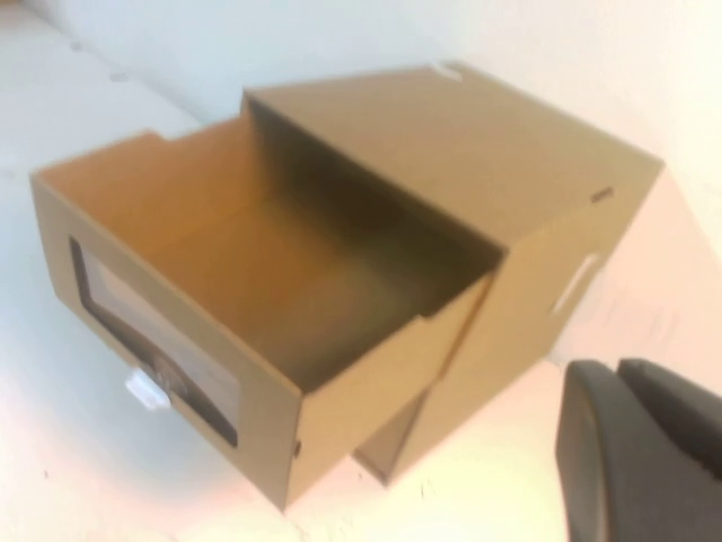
From the camera, how far is the surface at 244,195? Round it.
Answer:
Looking through the camera, the surface at 244,195 is about 26 inches away.
Please determine how far apart the surface at 328,40 and the surface at 150,357 are. Round it.
Answer:
The estimated distance from the surface at 150,357 to the surface at 328,40 is 23 inches.
What's the distance to the surface at 328,40 from the camera position? Round it.
Answer:
The depth of the surface at 328,40 is 36 inches.
